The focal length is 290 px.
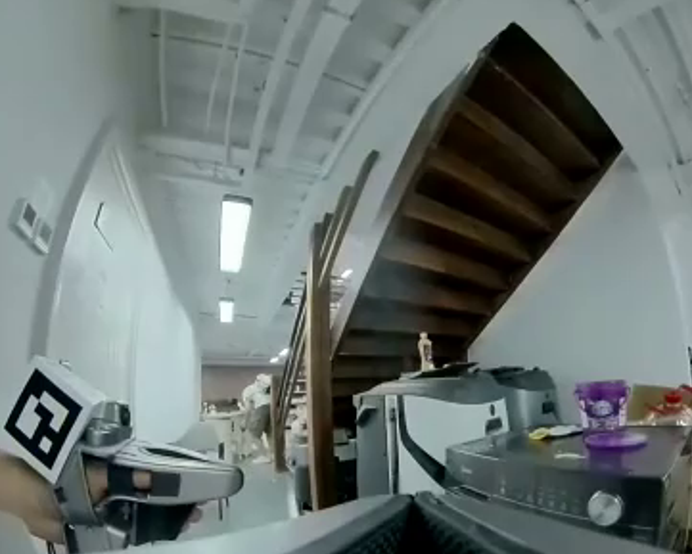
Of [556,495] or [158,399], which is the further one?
[158,399]

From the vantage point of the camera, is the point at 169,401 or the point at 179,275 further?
the point at 179,275

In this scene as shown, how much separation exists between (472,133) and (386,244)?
0.73 m

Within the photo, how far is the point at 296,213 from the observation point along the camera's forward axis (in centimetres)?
275.8

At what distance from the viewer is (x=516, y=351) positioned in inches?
75.57

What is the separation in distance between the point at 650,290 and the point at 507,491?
1.65 meters

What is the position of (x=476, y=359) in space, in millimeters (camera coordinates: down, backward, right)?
(690, -2280, 1126)

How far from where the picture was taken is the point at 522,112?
52.40 inches

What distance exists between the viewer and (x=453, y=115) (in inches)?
49.69

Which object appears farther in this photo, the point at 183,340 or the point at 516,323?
the point at 183,340

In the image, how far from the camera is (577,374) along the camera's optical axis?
143.1 centimetres

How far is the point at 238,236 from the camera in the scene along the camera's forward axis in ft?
7.96

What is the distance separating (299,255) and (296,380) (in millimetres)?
1247

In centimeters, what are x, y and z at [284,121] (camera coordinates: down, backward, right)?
(-80.4, -152.1, -33.1)

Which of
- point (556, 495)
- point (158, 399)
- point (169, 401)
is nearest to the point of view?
point (556, 495)

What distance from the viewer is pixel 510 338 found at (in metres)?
2.00

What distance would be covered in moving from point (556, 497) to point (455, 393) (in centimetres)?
63.2

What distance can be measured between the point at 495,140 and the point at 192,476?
5.653ft

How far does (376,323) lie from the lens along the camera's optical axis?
2021 mm

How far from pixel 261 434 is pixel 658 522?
4871mm

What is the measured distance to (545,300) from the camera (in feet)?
5.88

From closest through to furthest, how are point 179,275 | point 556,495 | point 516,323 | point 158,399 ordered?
point 556,495, point 516,323, point 158,399, point 179,275

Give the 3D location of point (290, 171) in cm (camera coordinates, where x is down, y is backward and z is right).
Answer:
(-66.0, -188.3, -35.3)
